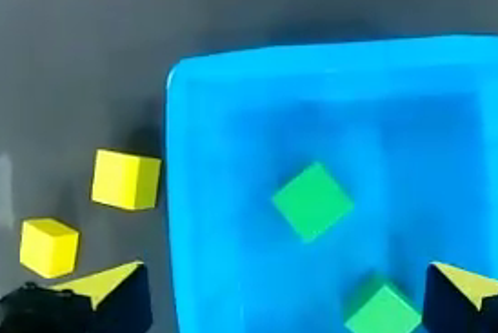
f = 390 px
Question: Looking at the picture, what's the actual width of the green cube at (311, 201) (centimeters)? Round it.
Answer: 3 centimeters wide.

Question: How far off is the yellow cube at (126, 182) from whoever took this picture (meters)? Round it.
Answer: The camera is 0.20 meters from the yellow cube at (126, 182).

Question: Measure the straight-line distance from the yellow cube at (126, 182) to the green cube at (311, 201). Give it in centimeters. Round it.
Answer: Around 10 centimeters, point to point.

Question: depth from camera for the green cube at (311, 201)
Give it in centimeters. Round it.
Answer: 18 centimeters from the camera.

